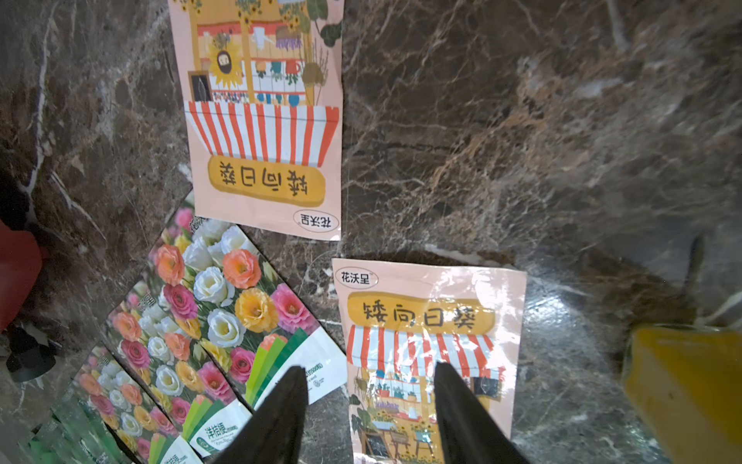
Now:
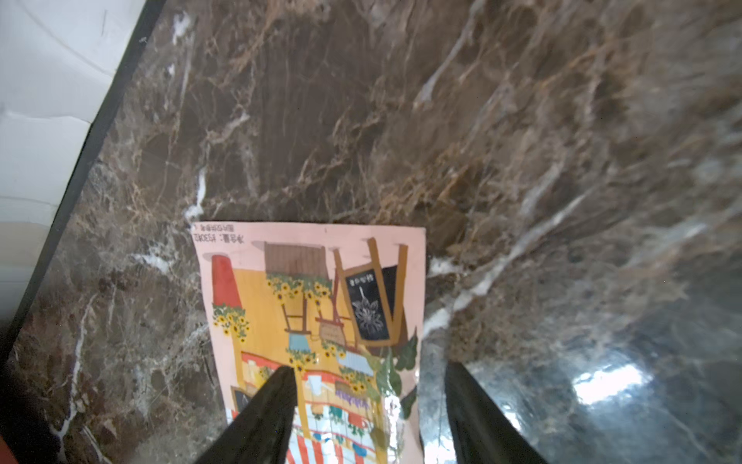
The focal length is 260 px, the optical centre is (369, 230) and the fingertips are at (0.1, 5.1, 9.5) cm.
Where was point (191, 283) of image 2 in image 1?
out of view
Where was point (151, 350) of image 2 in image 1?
[114, 58]
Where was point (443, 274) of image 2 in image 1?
out of view
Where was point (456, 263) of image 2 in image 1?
out of view
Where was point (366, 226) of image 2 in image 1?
out of view
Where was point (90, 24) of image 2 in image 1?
out of view
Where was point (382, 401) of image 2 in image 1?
[311, 31]
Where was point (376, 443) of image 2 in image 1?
[307, 81]
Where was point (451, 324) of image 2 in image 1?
out of view
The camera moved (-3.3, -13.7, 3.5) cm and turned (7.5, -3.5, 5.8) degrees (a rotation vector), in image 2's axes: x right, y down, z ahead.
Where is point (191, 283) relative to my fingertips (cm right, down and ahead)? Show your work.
Same point in image 1: out of view, so can't triangulate
Depth ≈ 13.9 cm
Right of the camera ≈ -9.6 cm
Down from the camera ≈ 2.6 cm
Offset = (right, down, depth) − fingertips = (-9.6, 2.6, 13.9) − (0.1, 5.1, 9.5) = (-9.7, -2.5, 4.4) cm
Is that point where the fingertips would close? no
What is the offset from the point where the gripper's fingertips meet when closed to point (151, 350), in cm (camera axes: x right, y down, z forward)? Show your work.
Same point in image 1: (114, 58)
Lens distortion: small, but non-square pixels can throw off triangulation
Depth ≈ 16.2 cm
Right of the camera ≈ -13.6 cm
Down from the camera ≈ 7.0 cm
Offset = (right, down, depth) − fingertips = (-13.6, 7.0, 16.2) − (0.1, 5.1, 9.5) = (-13.7, 1.9, 6.7) cm
Is that point where the fingertips would close? no
